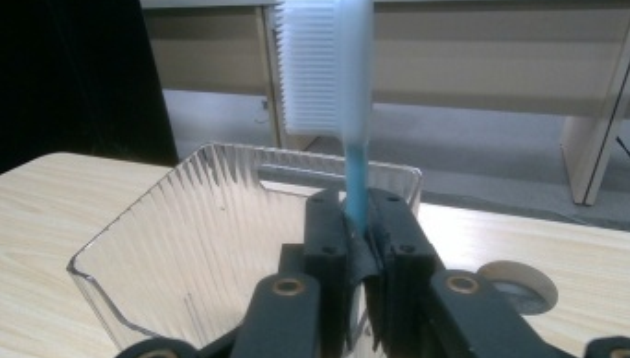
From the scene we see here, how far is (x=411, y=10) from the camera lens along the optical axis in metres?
1.262

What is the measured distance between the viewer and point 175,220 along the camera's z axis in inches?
7.31

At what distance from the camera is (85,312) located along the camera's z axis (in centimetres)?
26.2

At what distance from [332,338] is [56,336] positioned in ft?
0.808

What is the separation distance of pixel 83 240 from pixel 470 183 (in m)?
1.425

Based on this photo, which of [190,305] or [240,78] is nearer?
[190,305]

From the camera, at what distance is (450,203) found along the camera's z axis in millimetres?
1417

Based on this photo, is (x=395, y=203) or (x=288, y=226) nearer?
(x=395, y=203)

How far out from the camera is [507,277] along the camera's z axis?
0.265m

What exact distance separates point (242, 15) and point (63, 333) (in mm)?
1409

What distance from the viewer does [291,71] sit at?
0.283ft

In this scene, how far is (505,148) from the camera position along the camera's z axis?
1.740m

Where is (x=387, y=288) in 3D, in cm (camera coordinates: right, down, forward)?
(1.4, 2.1, 7.6)

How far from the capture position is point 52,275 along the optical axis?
29.8cm

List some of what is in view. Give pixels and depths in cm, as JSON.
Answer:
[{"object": "toothbrush", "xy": [356, 159], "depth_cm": 9.0}]

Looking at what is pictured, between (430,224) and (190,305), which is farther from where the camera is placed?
(430,224)

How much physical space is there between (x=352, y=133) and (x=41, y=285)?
304 millimetres

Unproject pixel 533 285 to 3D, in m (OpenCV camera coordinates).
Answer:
(0.142, 0.069, 0.256)
